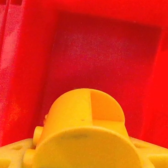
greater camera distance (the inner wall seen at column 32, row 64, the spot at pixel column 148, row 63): The spot at pixel column 148, row 63.
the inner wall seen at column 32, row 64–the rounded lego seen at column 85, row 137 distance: 8.7 centimetres.
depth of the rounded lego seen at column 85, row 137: 5.9 centimetres.
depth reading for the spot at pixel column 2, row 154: 7.1 centimetres.
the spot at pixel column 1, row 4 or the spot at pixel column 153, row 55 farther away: The spot at pixel column 153, row 55.
